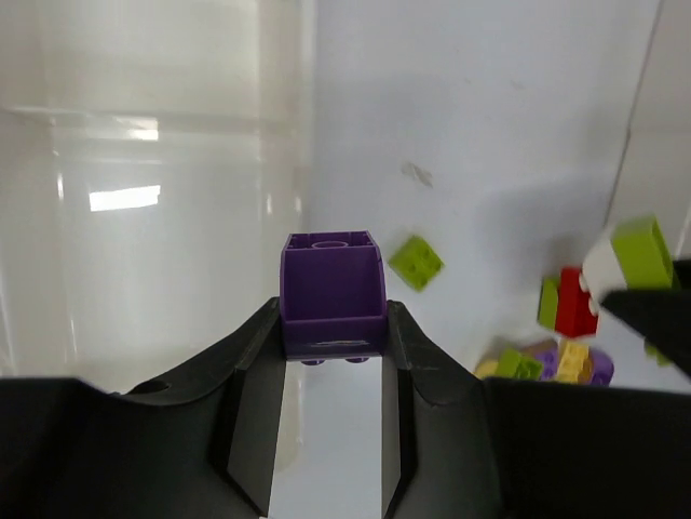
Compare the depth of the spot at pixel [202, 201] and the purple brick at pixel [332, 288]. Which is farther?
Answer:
The spot at pixel [202, 201] is further.
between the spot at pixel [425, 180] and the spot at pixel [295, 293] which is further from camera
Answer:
My answer is the spot at pixel [425, 180].
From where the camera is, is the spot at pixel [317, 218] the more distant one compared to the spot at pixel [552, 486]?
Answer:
Yes
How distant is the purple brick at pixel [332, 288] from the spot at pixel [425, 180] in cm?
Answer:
Around 22.5 cm.
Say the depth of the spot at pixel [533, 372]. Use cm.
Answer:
37.6 cm, roughly.
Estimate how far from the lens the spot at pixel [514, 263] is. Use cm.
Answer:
I'd say 39.0 cm.
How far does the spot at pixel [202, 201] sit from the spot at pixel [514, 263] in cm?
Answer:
Straight line: 27.6 cm.
